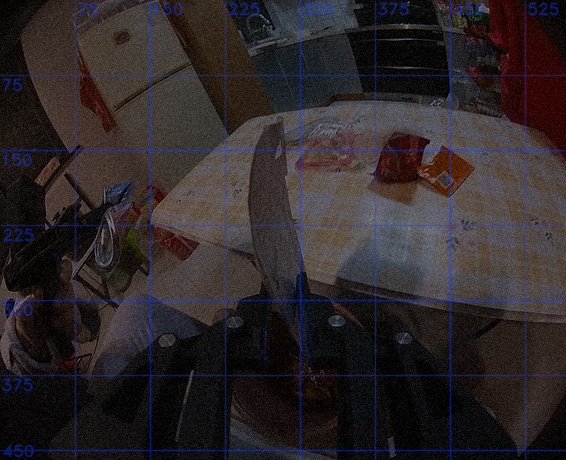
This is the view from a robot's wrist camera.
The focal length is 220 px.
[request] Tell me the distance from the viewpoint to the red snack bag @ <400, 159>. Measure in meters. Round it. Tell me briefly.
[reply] Approximately 0.31 metres.
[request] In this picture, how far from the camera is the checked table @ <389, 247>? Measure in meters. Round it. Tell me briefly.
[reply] I'd estimate 0.26 metres.
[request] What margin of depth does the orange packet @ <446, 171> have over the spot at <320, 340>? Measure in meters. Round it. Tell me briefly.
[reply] The orange packet @ <446, 171> is farther by 0.21 metres.
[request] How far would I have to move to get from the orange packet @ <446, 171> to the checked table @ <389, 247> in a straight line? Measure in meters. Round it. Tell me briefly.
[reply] Just about 0.19 metres.
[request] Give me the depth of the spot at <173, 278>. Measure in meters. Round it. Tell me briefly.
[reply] Approximately 1.09 metres.
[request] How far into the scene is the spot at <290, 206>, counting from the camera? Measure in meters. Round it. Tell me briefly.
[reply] I'd estimate 0.38 metres.
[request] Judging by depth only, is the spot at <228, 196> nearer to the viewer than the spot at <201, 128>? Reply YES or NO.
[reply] YES
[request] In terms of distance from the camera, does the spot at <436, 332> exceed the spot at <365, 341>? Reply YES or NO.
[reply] YES
